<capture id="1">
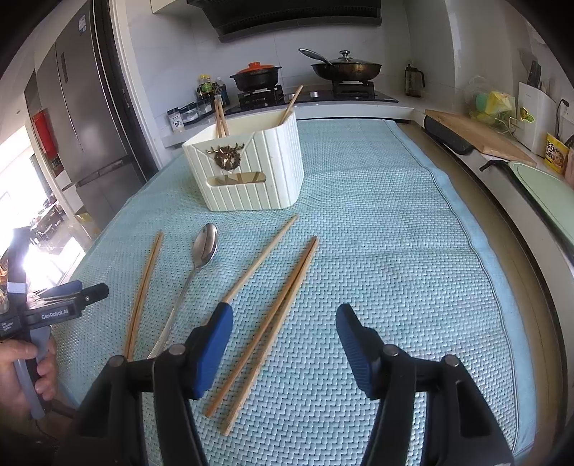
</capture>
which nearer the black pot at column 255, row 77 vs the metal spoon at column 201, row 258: metal spoon
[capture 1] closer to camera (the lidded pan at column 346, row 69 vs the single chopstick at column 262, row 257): single chopstick
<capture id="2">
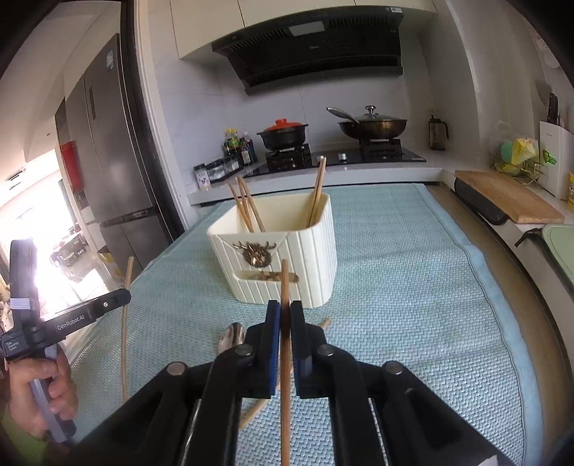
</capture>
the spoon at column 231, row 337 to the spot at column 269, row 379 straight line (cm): 22.0
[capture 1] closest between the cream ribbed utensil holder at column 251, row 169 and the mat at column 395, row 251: mat
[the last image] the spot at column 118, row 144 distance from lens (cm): 79.1
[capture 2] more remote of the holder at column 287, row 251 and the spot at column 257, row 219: spot at column 257, row 219
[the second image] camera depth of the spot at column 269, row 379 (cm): 6.2
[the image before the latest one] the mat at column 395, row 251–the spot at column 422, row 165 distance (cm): 26.9
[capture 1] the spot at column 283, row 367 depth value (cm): 17.2
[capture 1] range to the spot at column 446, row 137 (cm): 38.4
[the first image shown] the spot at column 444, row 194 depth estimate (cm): 29.9
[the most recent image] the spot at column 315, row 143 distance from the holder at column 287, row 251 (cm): 115.2
